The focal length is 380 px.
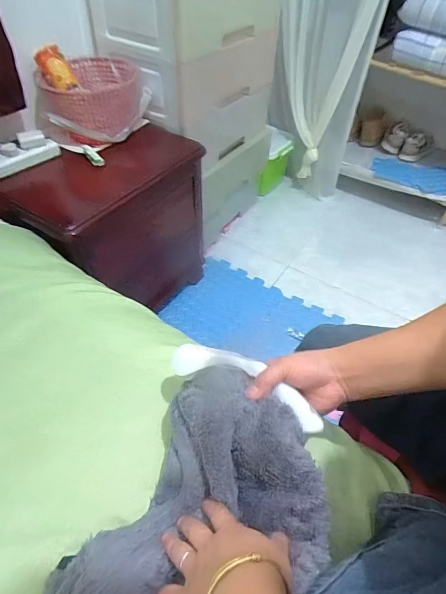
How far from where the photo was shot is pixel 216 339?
1092 millimetres

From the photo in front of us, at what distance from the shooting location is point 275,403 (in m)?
0.378

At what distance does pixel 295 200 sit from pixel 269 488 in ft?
4.506

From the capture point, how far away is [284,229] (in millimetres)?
1434

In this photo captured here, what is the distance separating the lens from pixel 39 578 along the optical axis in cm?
35.2

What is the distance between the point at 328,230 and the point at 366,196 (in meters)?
0.265

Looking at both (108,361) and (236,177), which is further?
(236,177)

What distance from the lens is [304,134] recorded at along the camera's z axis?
147.2 centimetres

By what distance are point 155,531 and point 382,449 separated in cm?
32.8

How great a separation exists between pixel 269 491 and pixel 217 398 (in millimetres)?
99

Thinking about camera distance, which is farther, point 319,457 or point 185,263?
point 185,263

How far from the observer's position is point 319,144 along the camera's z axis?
1522 mm

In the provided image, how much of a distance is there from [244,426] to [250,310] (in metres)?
0.813

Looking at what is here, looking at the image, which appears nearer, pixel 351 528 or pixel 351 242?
pixel 351 528

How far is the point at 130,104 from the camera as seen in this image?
0.875 metres

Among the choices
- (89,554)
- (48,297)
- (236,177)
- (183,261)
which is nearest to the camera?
(89,554)

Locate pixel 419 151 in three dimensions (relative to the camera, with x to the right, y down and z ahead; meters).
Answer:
(0.819, -0.606, 1.567)

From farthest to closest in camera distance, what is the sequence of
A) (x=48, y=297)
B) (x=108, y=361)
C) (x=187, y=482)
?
(x=48, y=297) > (x=108, y=361) > (x=187, y=482)

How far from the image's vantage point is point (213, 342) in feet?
3.557

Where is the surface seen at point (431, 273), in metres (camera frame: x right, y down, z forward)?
(0.741, -0.085, 1.335)

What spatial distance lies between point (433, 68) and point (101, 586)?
150.9 centimetres

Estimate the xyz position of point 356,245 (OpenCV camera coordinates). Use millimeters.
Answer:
(500, -191, 1401)

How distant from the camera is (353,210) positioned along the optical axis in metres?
1.551
